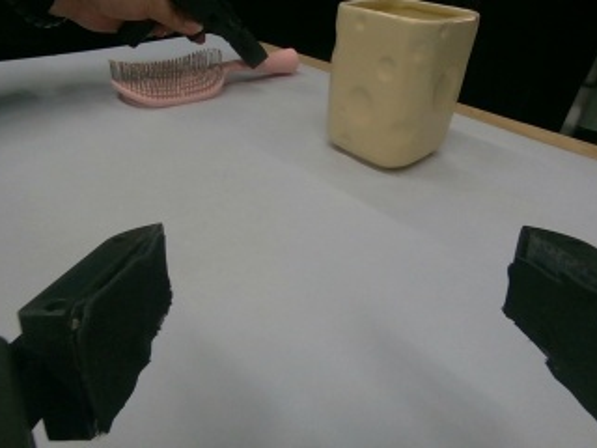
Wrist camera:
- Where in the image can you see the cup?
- (400,79)
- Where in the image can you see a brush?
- (172,79)
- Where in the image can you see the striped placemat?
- Not in this picture
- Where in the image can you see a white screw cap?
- Not in the image
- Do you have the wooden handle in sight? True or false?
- False
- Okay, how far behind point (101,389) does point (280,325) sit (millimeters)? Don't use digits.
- One hundred twenty-six millimetres
